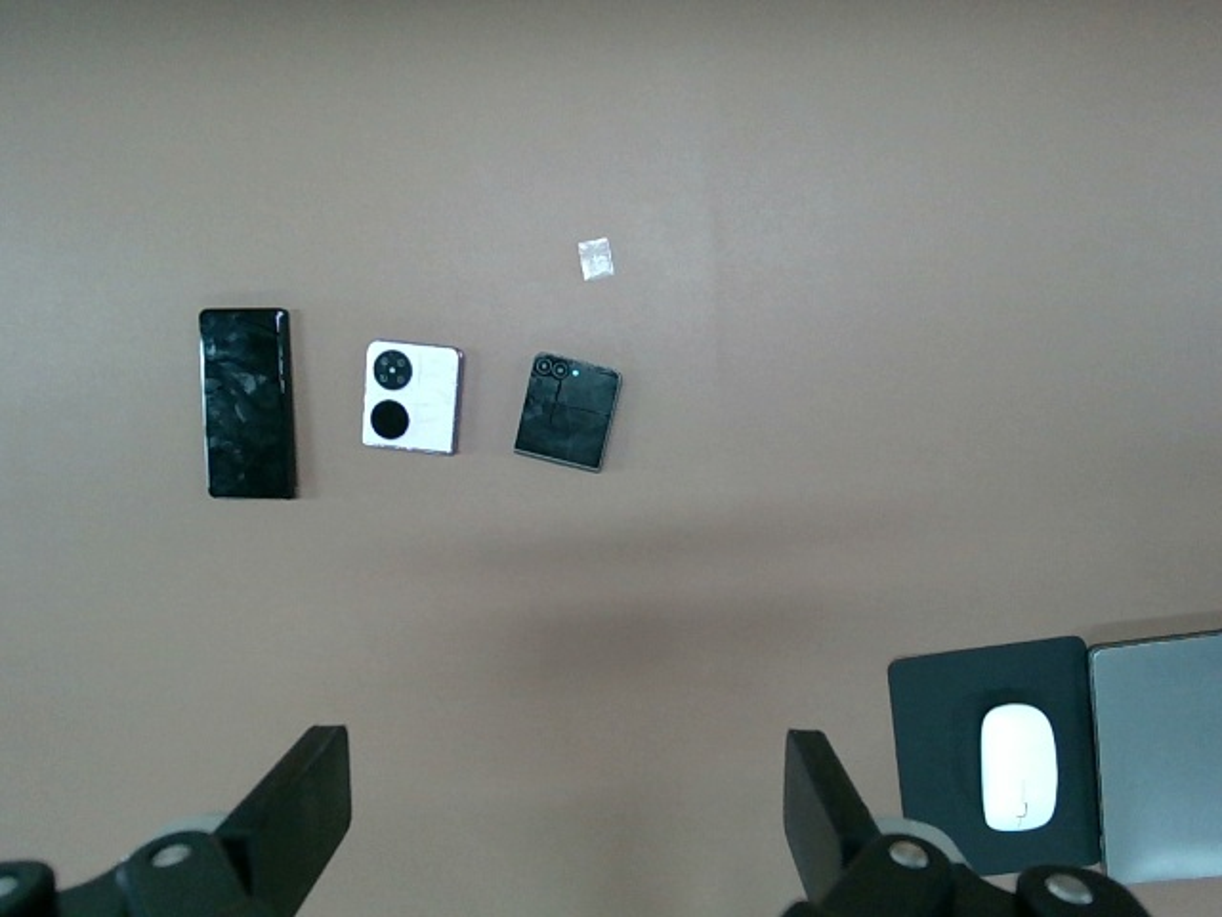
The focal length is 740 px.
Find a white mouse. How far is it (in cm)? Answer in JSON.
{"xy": [1016, 767], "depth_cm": 60.9}
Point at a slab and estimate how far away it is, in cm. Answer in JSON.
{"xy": [251, 402], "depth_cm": 60.7}
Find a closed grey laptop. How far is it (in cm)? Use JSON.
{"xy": [1156, 755], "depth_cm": 60.8}
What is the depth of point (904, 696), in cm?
61.7
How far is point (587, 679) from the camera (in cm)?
63.2
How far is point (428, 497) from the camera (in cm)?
61.9
